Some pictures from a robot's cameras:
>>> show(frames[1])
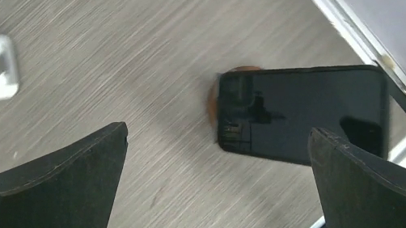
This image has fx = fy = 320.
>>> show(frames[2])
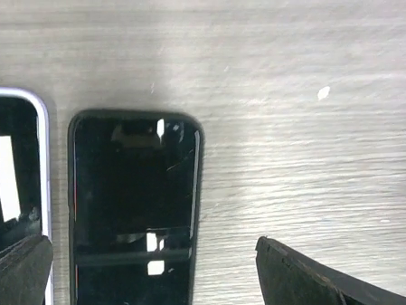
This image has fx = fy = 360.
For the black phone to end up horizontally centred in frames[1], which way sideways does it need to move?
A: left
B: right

A: left

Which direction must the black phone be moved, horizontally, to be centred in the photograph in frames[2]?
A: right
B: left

A: right

